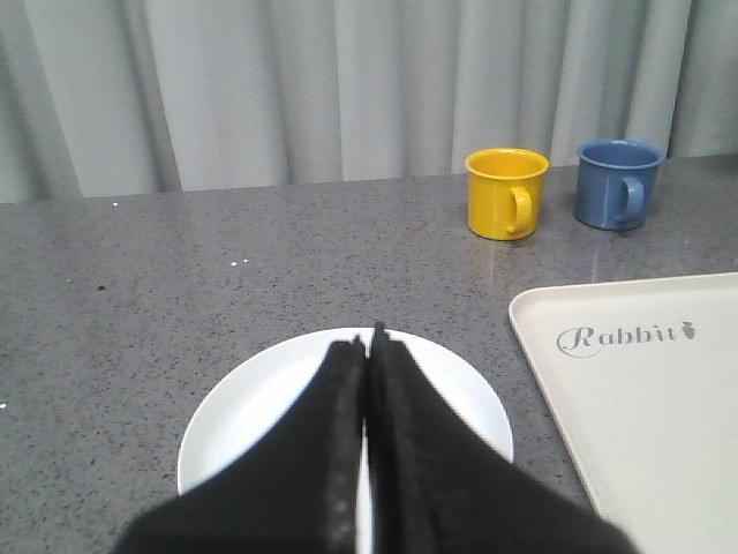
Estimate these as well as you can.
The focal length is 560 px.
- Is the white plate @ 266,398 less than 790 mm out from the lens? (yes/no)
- yes
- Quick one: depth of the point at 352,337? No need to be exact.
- 394 mm
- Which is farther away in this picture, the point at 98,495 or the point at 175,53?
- the point at 175,53
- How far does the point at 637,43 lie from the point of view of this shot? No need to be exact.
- 651 mm
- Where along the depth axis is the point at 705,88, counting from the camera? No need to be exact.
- 673 mm
